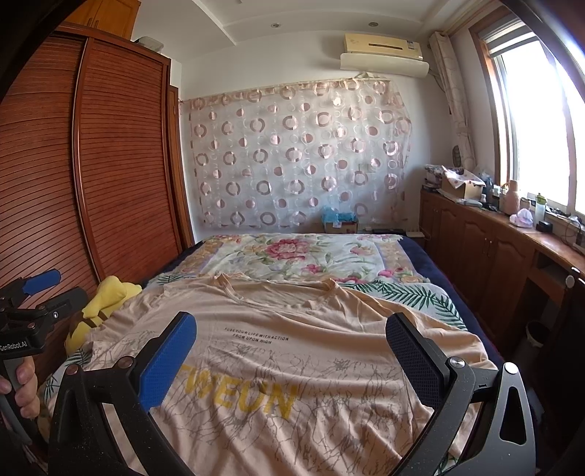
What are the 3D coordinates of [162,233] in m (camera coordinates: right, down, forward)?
(-0.785, -0.100, 1.219)

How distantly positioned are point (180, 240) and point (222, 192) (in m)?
0.945

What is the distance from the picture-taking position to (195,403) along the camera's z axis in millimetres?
210

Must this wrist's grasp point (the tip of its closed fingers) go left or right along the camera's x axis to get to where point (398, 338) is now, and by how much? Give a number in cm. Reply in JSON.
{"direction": "right", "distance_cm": 5.0}

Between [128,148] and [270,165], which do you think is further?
[270,165]

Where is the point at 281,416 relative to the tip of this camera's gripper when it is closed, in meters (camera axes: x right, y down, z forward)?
(-0.012, 0.144, 0.068)

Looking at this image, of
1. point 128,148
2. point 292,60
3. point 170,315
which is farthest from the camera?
point 292,60

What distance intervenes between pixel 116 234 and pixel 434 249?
2.328m

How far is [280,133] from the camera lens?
6.301ft

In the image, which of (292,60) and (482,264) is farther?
(292,60)

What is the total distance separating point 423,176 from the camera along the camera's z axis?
1.876 meters

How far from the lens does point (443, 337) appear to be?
0.251 m

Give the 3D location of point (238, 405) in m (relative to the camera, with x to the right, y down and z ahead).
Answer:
(-0.061, 0.180, 0.212)

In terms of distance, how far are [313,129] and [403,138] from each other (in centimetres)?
86.8

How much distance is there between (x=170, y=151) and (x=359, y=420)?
1.568 metres

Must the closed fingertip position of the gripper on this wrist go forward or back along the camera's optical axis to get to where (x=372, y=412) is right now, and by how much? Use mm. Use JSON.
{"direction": "forward", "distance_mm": 58}

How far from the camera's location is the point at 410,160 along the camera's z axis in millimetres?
1841

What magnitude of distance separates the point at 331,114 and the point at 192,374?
215.8 centimetres

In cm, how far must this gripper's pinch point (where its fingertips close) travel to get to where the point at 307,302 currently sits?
26.6

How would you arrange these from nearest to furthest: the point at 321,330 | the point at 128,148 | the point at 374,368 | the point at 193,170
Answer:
the point at 374,368, the point at 321,330, the point at 128,148, the point at 193,170

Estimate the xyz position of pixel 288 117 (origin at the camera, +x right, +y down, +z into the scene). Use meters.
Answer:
(-0.026, -1.236, 1.855)

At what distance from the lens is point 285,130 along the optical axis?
75.05 inches

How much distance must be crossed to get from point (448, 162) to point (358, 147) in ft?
3.270

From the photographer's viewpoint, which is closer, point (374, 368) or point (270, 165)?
point (374, 368)

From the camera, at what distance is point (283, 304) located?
0.396 m

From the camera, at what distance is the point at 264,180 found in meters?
2.102

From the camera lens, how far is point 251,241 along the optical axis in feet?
4.938
